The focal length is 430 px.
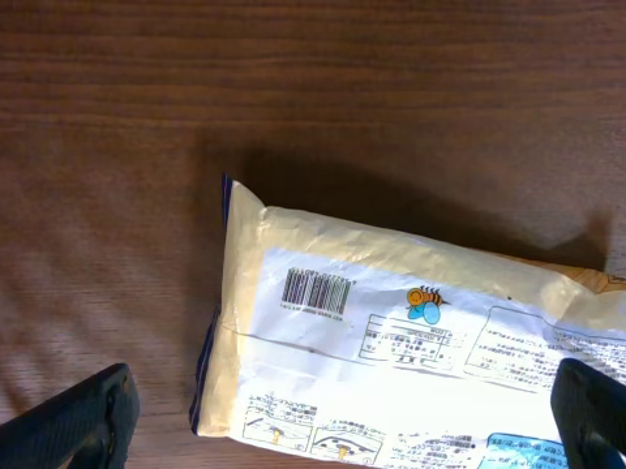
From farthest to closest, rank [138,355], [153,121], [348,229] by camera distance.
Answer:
[138,355] > [153,121] > [348,229]

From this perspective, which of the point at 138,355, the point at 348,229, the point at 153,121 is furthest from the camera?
the point at 138,355

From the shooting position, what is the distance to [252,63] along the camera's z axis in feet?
0.57

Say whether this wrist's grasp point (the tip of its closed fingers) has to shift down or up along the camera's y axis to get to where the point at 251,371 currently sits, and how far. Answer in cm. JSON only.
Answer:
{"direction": "down", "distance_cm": 2.3}

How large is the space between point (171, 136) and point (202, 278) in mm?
66

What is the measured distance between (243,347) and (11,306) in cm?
12.4

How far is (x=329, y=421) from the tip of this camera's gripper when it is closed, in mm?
100

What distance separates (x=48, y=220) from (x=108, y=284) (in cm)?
3.8

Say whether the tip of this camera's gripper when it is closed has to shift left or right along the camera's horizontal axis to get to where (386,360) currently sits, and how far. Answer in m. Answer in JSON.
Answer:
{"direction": "right", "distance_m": 0.023}

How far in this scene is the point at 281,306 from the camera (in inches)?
6.60

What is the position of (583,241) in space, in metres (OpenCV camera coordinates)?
(0.129, 0.003, 0.190)

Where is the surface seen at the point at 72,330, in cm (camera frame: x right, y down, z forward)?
(-11.8, 4.7, 21.8)

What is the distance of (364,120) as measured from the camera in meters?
0.18

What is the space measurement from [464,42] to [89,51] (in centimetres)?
15.1

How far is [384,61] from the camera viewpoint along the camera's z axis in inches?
6.74

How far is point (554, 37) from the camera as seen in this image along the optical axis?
0.16 meters

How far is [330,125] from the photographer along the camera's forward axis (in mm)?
180

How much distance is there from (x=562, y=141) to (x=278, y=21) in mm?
131

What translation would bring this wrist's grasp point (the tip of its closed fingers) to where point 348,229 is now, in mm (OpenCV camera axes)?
(7, -36, 65)

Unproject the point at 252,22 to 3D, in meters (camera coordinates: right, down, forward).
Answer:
(-0.024, -0.084, 0.170)

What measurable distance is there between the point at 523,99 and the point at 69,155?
196mm

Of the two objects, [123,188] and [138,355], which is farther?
[138,355]

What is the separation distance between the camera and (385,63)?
0.17 m

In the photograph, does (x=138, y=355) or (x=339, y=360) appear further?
(x=138, y=355)

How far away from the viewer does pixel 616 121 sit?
0.17 meters

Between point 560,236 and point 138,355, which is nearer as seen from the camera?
point 560,236

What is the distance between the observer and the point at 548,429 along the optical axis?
0.18 metres
